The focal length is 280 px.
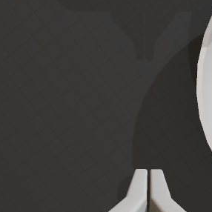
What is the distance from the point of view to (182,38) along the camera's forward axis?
0.630ft

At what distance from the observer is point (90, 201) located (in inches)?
8.80

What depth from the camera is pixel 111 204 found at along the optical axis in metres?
0.22

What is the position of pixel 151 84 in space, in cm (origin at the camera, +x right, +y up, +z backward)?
(3.3, 1.5, -20.1)

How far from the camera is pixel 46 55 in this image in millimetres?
209

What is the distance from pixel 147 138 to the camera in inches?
8.17

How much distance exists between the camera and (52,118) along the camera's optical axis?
21.7 cm

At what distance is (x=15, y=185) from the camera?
231 millimetres

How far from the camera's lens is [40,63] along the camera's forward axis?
0.21m

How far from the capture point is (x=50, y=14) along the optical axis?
0.670 feet
